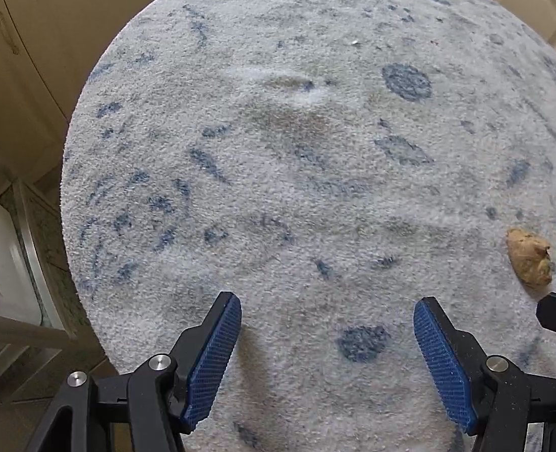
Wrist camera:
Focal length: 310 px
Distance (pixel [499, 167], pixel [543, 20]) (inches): 38
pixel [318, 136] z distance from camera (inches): 7
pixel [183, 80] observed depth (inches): 7
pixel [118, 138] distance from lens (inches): 7
